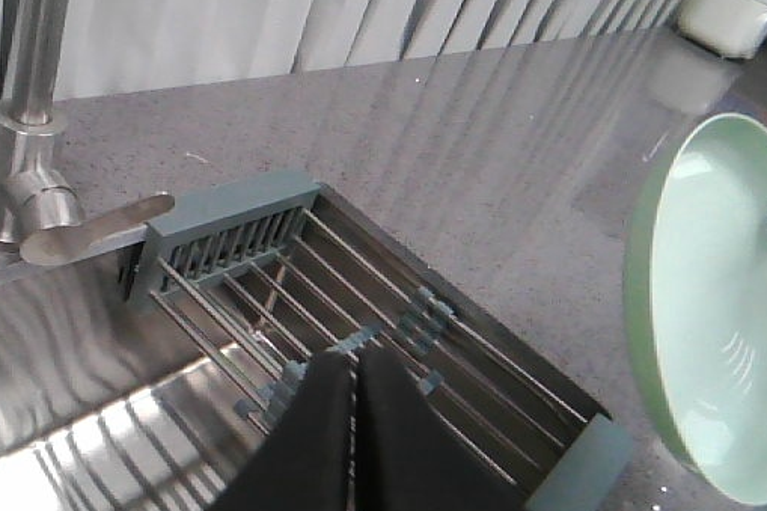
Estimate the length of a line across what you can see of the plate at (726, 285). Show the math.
Actual size ≈ 18.9 cm
Edges: (711, 118), (746, 502)
Size in pixels = √((746 − 711)² + (502 − 118)²) = 386 px
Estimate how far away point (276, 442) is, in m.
0.089
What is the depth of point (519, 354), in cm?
62.7
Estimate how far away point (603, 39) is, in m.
1.635
